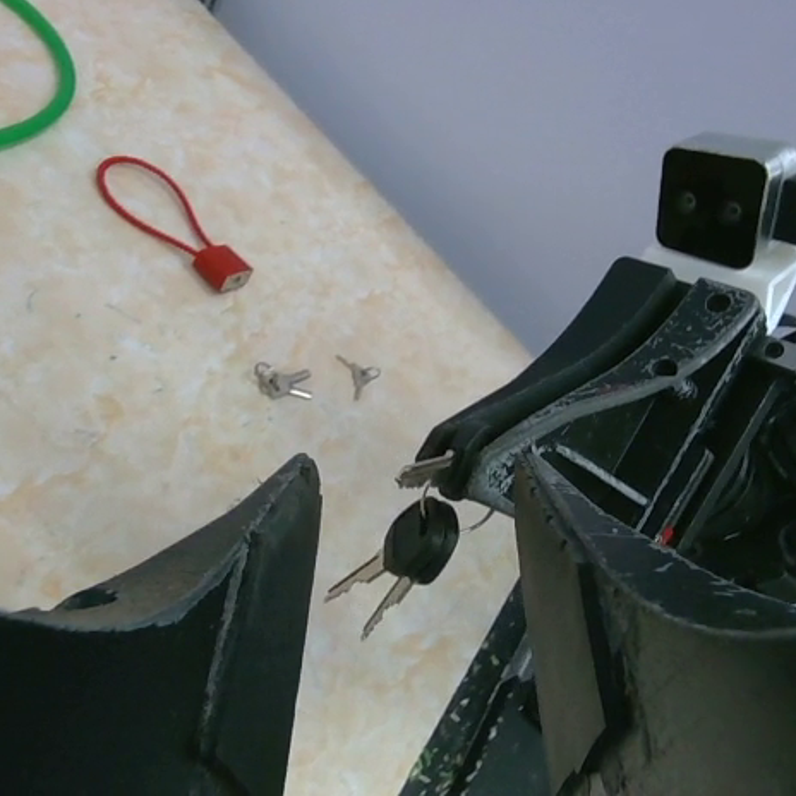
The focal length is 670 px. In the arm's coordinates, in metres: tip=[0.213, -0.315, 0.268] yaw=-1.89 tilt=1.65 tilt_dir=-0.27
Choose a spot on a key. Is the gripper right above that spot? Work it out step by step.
Key: pixel (422, 544)
Where the gripper would land: (113, 760)
Gap right in the picture ≈ 0.025 m
Gap up in the picture ≈ 0.008 m
Picture right, in the arm's axes = (cos(yaw), sin(yaw)) = (cos(-1.89), sin(-1.89)) = (-0.314, -0.949)
Picture up, in the arm's axes = (-sin(yaw), cos(yaw)) = (0.949, -0.314)
Move = gap right · picture right + gap up · picture up = 0.025 · (-0.314, -0.949) + 0.008 · (0.949, -0.314) = (0.000, -0.026) m
New position = tip + move = (0.213, -0.315) + (0.000, -0.026) = (0.213, -0.341) m
Length of the move = √(0.000² + (-0.026)²) = 0.026 m
Lined up (within 0.02 m)? 0.026 ≥ 0.02, so no
